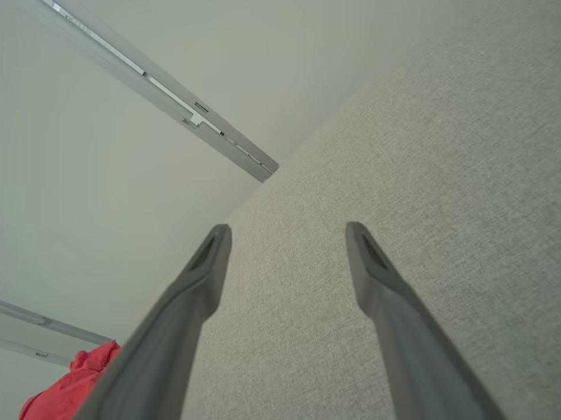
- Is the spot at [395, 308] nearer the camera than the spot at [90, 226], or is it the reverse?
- the spot at [395, 308]
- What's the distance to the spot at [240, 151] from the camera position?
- 753 mm
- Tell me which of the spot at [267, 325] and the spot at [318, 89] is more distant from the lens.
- the spot at [318, 89]
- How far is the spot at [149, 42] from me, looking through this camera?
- 596 mm
